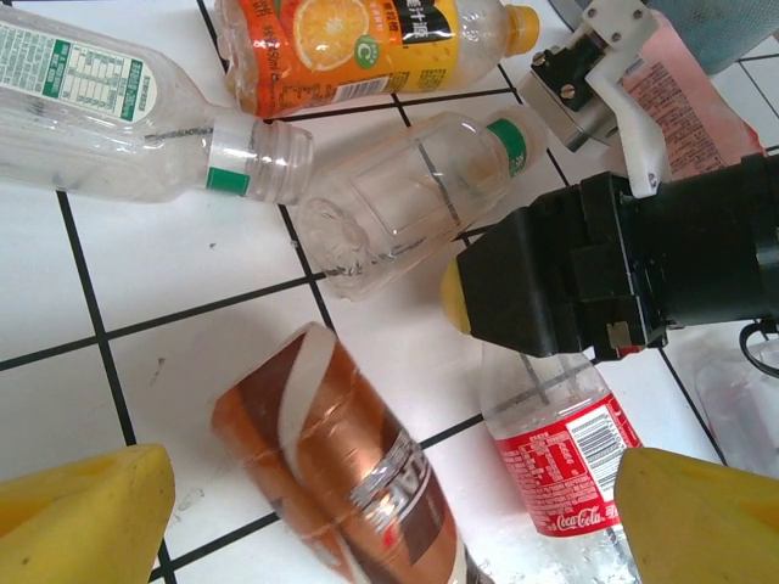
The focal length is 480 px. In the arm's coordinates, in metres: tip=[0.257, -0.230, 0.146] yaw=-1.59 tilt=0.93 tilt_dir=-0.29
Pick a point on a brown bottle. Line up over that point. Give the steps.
Brown bottle: at (341, 475)
Spot straight below the gripper: (319, 485)
Error right in the picture ~ 0.007 m
Error up in the picture ~ 0.003 m
Picture right, in the arm's axes = (cos(yaw), sin(yaw)) = (cos(-1.59), sin(-1.59)) = (-0.019, -1.000)
Picture up, in the arm's axes = (-sin(yaw), cos(yaw)) = (1.000, -0.019)
Move = error right * picture right + error up * picture up = 0.007 * (-0.019, -1.000) + 0.003 * (1.000, -0.019) = (0.003, -0.007) m
Target = tip + move = (0.257, -0.230) + (0.003, -0.007) = (0.260, -0.237) m
Length of the move = sqrt(0.003**2 + (-0.007)**2) = 0.008 m
Lined up already (within 0.02 m)? 0.008 < 0.02, so yes
